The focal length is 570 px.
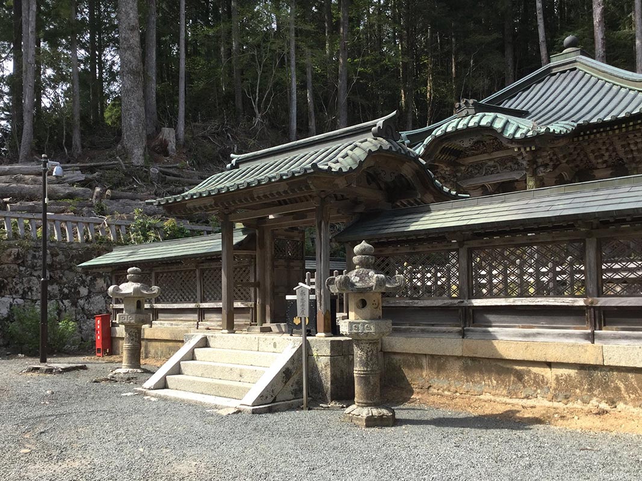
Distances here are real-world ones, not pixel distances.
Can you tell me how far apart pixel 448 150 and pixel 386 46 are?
82.8ft

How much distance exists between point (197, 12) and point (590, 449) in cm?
4034

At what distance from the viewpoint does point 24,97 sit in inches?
1066

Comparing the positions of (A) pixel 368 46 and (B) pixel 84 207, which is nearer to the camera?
(B) pixel 84 207

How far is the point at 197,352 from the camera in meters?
10.4

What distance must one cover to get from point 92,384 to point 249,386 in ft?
13.3

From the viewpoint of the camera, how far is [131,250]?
48.7 feet

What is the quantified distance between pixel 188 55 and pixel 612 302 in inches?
1463

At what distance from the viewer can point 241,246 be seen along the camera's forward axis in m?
11.3

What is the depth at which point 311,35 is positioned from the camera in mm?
35596

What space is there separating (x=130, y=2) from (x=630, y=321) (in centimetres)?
2535

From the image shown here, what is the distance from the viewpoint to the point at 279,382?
831cm

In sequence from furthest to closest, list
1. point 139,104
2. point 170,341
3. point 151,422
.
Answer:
point 139,104 → point 170,341 → point 151,422

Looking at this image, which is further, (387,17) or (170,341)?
(387,17)

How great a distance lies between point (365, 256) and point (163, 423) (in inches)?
135

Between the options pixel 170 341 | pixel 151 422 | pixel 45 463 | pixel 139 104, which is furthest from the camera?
pixel 139 104

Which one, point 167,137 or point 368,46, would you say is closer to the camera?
point 167,137

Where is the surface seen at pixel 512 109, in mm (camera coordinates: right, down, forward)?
(4591, -3142, 13592)

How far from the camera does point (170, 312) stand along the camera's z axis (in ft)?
44.5

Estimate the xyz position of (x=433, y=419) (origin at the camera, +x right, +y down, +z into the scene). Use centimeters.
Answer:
(148, 234, 742)

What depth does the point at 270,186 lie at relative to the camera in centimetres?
911

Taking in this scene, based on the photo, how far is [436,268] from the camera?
877 centimetres

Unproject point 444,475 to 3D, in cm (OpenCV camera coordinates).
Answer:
(113, 214, 516)
